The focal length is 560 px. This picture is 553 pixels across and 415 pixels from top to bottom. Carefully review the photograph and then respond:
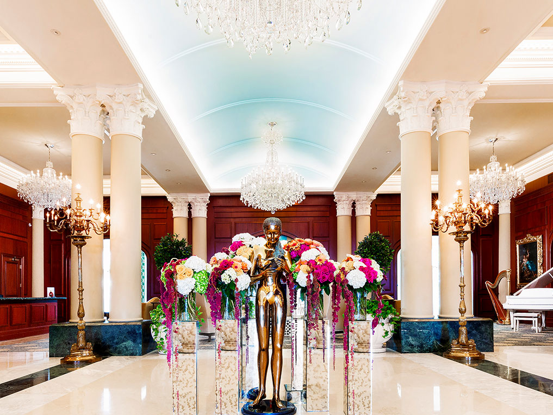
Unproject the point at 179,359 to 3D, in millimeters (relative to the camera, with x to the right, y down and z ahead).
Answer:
(-709, 1111, 4126)

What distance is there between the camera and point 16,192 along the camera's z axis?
1592 cm

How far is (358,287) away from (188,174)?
427 inches

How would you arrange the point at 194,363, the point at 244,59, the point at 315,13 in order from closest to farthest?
the point at 194,363
the point at 315,13
the point at 244,59

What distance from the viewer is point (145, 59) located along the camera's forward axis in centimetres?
802

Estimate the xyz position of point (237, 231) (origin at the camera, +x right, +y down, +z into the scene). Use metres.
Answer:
(-1.25, 0.78, 17.94)

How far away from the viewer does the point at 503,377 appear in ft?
19.1

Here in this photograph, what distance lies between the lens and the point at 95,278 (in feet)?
26.4

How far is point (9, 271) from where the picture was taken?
51.4ft

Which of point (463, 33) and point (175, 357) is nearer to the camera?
point (175, 357)

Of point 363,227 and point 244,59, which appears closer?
point 244,59

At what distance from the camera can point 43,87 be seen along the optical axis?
323 inches

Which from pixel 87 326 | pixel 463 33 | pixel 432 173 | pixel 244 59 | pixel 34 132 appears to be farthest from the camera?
pixel 432 173

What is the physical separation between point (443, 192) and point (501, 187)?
5.23m

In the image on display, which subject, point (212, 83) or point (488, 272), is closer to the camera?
point (212, 83)

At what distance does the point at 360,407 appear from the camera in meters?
4.05

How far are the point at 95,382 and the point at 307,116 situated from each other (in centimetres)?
807

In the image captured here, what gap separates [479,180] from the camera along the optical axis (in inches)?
500

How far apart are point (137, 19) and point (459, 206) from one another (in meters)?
4.76

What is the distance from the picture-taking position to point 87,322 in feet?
25.8

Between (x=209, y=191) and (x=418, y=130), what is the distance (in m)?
9.85

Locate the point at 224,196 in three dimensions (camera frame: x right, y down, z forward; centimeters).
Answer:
(-166, -37, 1807)

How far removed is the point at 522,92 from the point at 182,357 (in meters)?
6.90
